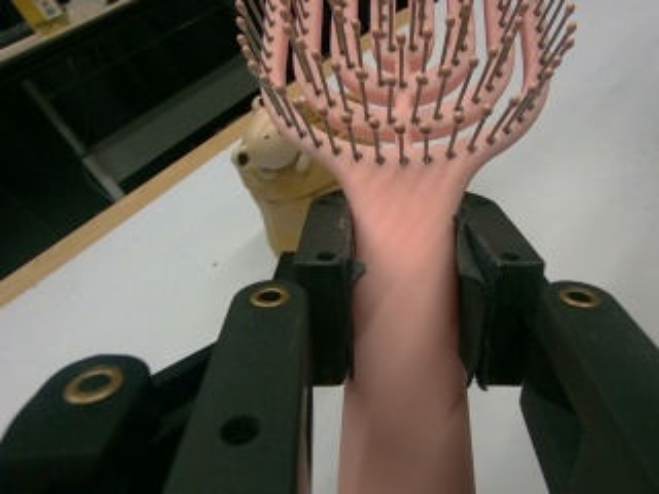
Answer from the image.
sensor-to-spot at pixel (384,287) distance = 4 inches.
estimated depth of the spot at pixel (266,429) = 2 inches.
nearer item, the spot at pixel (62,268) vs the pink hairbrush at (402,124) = The pink hairbrush at (402,124).
